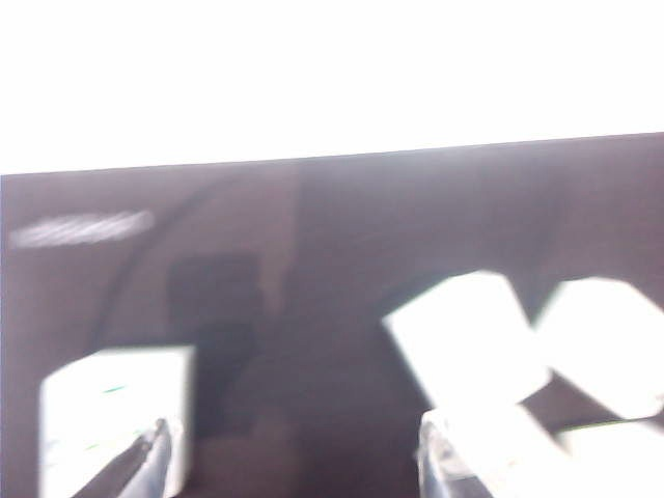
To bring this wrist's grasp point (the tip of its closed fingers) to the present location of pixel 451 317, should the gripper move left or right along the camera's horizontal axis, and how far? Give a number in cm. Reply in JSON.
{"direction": "right", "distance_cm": 4.7}

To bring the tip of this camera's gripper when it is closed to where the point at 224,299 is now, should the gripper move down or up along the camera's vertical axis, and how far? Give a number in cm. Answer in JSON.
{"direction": "up", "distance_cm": 2.0}

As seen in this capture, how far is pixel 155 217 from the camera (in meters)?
0.167

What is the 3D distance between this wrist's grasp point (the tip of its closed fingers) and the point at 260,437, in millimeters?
88

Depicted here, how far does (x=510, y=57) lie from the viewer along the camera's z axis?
185 mm

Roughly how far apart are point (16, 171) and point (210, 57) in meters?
0.078

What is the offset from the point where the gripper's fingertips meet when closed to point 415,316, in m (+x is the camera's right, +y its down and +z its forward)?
(0.035, -0.015, 0.065)

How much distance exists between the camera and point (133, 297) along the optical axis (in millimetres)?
167

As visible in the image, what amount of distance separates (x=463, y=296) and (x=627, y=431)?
8.7 centimetres

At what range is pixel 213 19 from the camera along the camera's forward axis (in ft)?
0.557

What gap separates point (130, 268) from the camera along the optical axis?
16.7 cm

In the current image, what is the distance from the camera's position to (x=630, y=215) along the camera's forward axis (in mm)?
192

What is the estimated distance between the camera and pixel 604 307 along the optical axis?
0.169m

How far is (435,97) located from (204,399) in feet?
0.467

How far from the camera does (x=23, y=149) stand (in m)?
0.163

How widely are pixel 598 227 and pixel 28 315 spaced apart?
0.705ft

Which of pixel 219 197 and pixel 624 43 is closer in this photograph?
pixel 219 197

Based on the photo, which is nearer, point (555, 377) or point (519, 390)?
point (519, 390)

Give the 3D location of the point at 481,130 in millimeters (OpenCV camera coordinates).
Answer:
(55, -47, 185)

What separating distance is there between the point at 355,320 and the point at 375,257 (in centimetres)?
2.5

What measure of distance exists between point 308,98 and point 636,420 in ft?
0.588

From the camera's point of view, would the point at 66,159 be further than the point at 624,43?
No

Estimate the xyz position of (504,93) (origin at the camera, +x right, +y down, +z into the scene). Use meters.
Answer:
(0.064, -0.061, 0.185)

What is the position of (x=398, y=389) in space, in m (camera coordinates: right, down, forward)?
(0.022, 0.054, 0.181)

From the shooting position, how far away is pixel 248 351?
17.3cm
